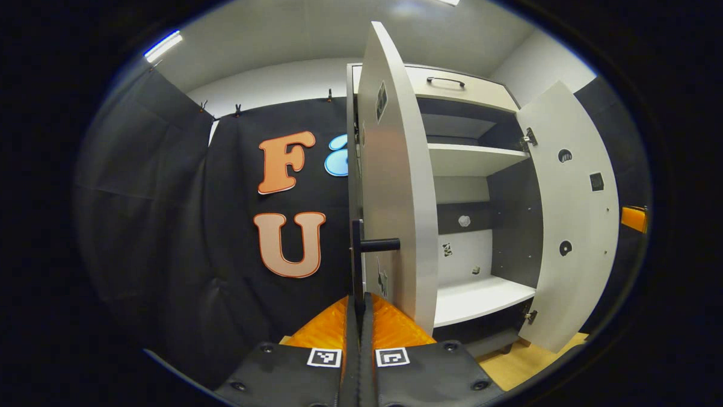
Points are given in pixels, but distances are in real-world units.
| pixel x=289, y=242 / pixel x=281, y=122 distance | 647 mm |
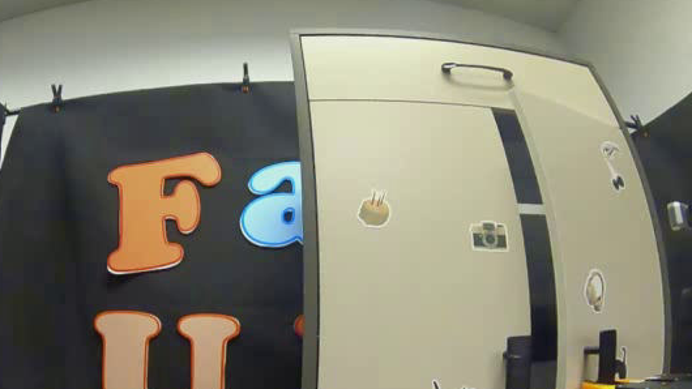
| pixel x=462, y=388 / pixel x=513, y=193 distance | 282 mm |
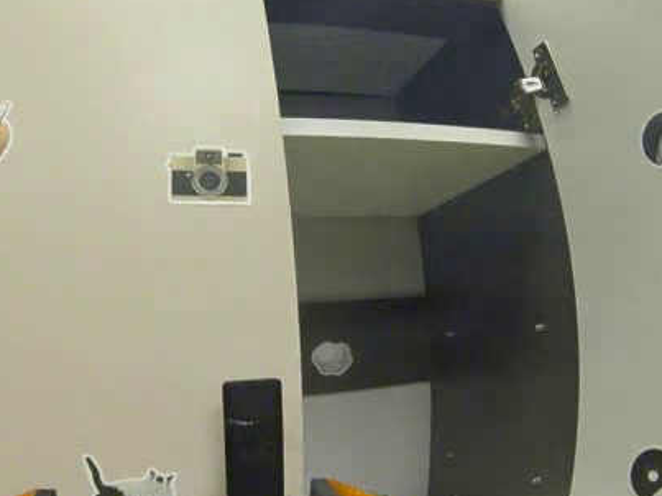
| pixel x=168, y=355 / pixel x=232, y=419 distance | 56 mm |
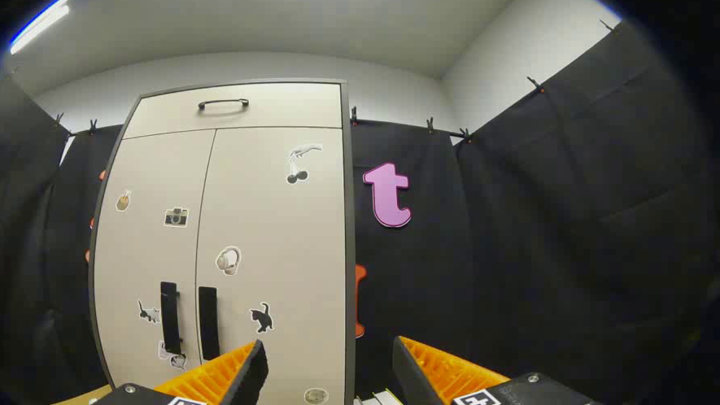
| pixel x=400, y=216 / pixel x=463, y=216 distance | 309 mm |
